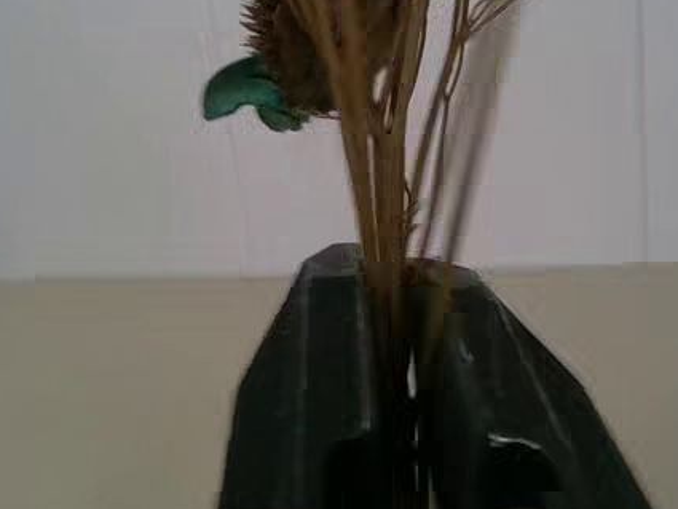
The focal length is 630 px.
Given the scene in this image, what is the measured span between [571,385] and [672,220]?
21.69 inches

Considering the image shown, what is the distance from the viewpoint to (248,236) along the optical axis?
0.682 metres

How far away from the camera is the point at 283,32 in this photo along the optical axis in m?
0.087

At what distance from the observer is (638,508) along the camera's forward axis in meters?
0.057

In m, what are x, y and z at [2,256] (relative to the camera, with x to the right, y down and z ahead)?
(-0.432, 0.001, 0.804)

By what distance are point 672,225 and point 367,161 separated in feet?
1.816

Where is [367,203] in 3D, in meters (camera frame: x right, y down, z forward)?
(0.004, -0.006, 0.078)

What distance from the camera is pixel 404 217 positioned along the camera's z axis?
0.079 metres

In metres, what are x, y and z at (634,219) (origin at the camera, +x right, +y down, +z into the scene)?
(0.261, -0.032, 0.557)

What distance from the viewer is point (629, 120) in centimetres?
53.6

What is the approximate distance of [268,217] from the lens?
0.665m

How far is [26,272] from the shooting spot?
79.9 centimetres

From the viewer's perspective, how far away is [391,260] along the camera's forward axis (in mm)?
78

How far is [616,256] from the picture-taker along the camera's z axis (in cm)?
56.8
